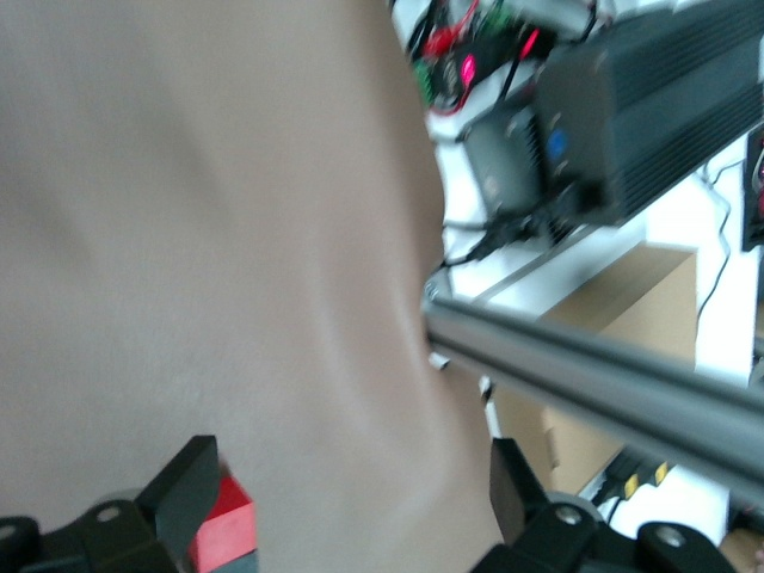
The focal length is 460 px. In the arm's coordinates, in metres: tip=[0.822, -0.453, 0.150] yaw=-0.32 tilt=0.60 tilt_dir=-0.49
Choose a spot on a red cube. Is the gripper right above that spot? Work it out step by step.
Red cube: at (227, 536)
Where the gripper would land: (228, 351)
Offset right in the picture ≈ -0.021 m
Offset up in the picture ≈ -0.099 m
Picture right, in the arm's axes = (cos(yaw), sin(yaw)) = (cos(-0.32), sin(-0.32)) = (0.949, -0.315)
Picture up, in the arm's axes = (-sin(yaw), cos(yaw)) = (0.315, 0.949)
Move = offset right × picture right + offset up × picture up = -0.021 × (0.949, -0.315) + (-0.099) × (0.315, 0.949) = (-0.051, -0.087) m
New position = tip + move = (0.822, -0.453) + (-0.051, -0.087) = (0.771, -0.540) m
Distance to move = √((-0.051)² + (-0.087)²) = 0.101 m
Lined up (within 0.02 m)? 0.101 ≥ 0.02, so no
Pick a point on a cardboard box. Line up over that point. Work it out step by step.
Cardboard box: at (638, 303)
Where the gripper would land: (228, 351)
Offset right in the picture ≈ 0.405 m
Offset up in the picture ≈ -0.013 m (measured parallel to the ground, though from here the point appears above the landing spot)
Picture right, in the arm's axes = (cos(yaw), sin(yaw)) = (cos(-0.32), sin(-0.32)) = (0.949, -0.315)
Picture up, in the arm's axes = (-sin(yaw), cos(yaw)) = (0.315, 0.949)
Move = offset right × picture right + offset up × picture up = 0.405 × (0.949, -0.315) + (-0.013) × (0.315, 0.949) = (0.380, -0.140) m
New position = tip + move = (0.822, -0.453) + (0.380, -0.140) = (1.202, -0.593) m
Distance to move = √(0.380² + (-0.140)²) = 0.405 m
Lined up to begin with (within 0.02 m)? 0.405 ≥ 0.02, so no
